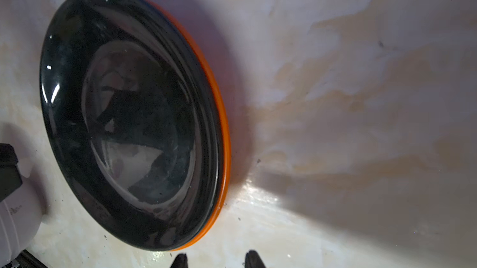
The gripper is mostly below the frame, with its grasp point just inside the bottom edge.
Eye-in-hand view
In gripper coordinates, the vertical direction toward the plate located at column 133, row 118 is up.
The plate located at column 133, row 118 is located 3.5 inches from the end effector's fingertips.
